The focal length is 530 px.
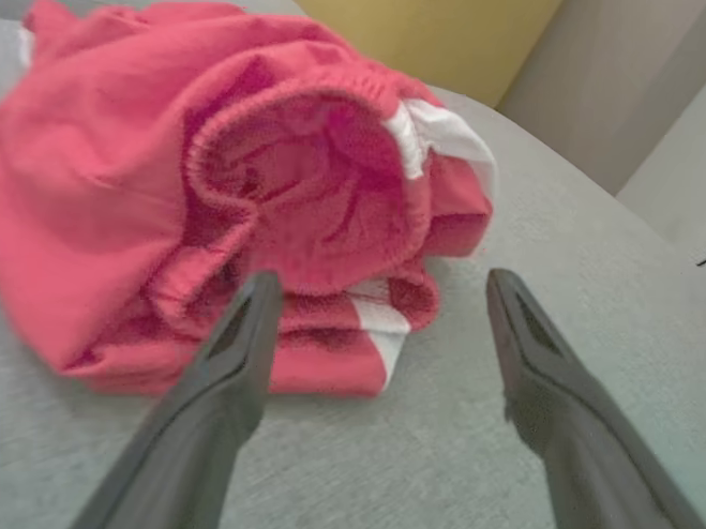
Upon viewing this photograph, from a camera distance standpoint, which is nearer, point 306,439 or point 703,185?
point 306,439

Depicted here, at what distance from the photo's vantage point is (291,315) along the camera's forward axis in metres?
0.167

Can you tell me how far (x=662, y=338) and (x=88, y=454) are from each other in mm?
330

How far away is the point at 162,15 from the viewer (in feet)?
0.640

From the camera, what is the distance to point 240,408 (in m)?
0.083

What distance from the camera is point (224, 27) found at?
0.173m

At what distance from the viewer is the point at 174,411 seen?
7.7 cm

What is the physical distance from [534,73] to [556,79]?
0.143 ft

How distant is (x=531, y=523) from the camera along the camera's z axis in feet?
0.595

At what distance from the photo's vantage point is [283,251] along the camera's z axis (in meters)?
0.169

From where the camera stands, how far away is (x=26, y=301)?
5.41 inches

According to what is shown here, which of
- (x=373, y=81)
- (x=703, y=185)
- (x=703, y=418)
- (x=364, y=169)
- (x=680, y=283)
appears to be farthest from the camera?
(x=703, y=185)

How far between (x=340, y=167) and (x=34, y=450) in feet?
0.391

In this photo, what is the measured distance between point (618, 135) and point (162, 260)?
33.23 inches

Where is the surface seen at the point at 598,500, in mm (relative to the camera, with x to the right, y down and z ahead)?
(29, 28, 61)

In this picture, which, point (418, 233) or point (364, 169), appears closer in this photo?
point (418, 233)

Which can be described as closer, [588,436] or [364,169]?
[588,436]

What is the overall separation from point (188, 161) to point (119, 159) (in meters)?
0.017

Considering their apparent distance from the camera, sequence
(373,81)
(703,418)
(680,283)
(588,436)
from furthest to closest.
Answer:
(680,283) > (703,418) > (373,81) > (588,436)

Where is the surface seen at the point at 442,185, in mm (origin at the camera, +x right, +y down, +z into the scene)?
(30, -26, 173)

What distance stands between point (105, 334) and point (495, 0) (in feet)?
2.355

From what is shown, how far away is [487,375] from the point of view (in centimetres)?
22.2

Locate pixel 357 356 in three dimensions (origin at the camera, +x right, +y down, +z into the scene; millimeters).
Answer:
(2, 30, 174)
